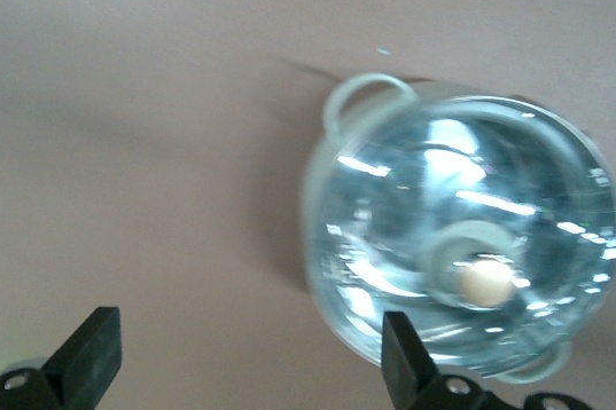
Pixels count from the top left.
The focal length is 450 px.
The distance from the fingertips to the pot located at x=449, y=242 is 0.194 meters.
